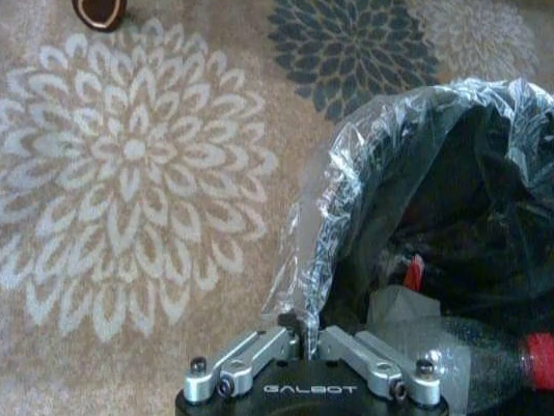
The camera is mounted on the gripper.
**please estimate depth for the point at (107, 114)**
I'd estimate 54.5 cm.

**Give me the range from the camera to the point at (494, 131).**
Maybe 18.3 cm.

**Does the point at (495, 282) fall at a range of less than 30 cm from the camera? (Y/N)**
Y

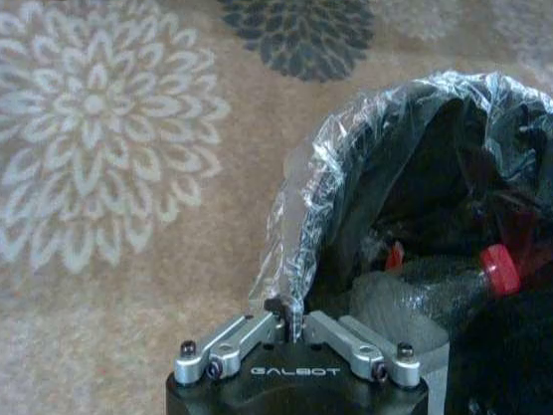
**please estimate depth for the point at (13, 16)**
I'd estimate 55.3 cm.

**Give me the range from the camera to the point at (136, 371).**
Maybe 41.7 cm.

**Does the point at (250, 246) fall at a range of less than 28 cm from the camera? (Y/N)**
N

